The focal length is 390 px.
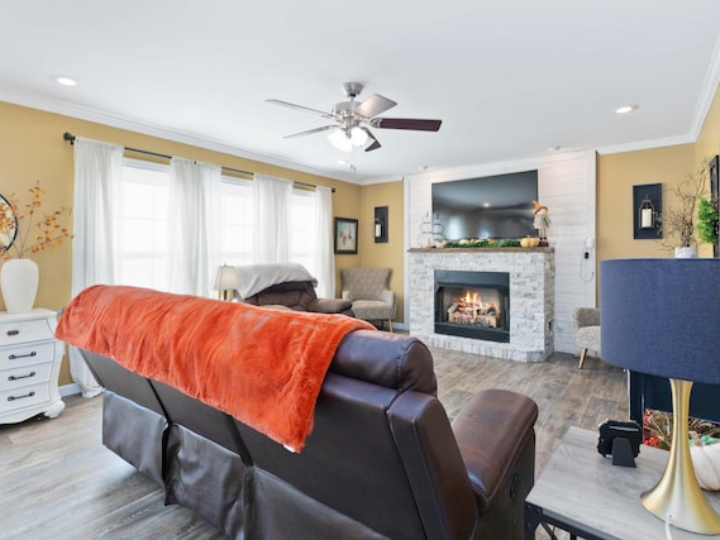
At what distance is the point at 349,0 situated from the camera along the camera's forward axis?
201 centimetres

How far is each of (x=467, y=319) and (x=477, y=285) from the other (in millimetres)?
525

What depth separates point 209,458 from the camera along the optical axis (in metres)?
1.73

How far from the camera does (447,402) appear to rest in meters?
3.38

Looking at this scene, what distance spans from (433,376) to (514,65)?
98.8 inches

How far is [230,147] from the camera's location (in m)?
4.76

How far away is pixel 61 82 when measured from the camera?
2.99m

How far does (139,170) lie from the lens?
4019 mm

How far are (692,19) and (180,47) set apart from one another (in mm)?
3002

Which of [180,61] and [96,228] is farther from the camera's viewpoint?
[96,228]

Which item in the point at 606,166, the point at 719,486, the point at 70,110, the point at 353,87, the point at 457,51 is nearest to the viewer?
the point at 719,486

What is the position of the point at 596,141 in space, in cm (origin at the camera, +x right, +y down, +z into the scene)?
(270, -147, 443)

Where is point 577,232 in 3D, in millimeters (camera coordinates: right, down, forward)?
(2742, -477, 4895)

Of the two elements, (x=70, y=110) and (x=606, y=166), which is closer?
(x=70, y=110)

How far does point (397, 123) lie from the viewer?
115 inches

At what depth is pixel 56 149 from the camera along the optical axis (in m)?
3.45

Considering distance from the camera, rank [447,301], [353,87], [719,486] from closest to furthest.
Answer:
[719,486], [353,87], [447,301]

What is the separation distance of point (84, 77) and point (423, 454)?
138 inches

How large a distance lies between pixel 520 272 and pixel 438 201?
1708mm

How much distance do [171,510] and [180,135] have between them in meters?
3.69

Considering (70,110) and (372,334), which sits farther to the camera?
(70,110)

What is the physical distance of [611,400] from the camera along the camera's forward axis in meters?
3.41

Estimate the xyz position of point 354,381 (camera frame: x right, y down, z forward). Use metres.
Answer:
(-0.01, 0.30, 1.04)
